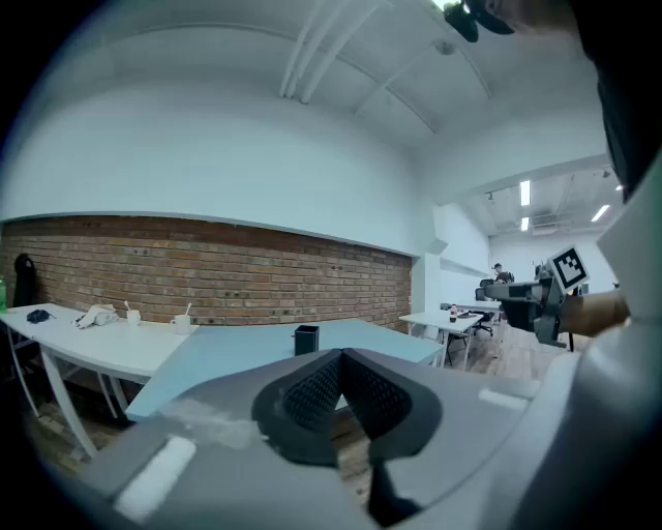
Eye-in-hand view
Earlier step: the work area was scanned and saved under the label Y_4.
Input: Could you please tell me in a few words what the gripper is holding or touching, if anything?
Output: Nothing, it appears empty
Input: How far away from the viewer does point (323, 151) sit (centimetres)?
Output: 107
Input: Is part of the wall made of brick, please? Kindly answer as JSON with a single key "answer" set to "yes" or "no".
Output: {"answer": "yes"}
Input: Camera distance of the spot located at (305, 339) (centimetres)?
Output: 55
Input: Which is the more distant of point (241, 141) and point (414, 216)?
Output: point (414, 216)
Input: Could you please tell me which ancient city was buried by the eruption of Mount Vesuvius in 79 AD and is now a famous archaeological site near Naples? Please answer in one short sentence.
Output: The city was Pompeii.
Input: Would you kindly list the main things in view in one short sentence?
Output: There are tables, white cups, a cloth, a small black container, office chairs, a brick wall and a second gripper with a square marker.
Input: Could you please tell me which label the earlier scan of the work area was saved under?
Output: Y_4
